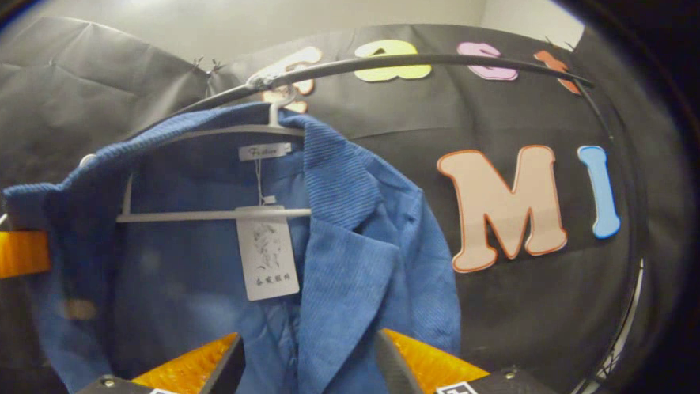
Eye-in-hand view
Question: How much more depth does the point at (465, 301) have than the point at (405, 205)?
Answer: Approx. 194 mm

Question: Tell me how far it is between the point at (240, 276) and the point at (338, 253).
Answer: Approx. 87 mm

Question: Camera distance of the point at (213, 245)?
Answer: Approx. 185 mm

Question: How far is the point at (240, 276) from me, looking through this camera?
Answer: Approx. 188 mm

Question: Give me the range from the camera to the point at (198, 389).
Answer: Approx. 56 mm

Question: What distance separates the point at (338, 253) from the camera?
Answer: Approx. 212 mm

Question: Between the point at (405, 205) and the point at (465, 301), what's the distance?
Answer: Approx. 378 mm

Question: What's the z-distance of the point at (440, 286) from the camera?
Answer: Approx. 265 mm

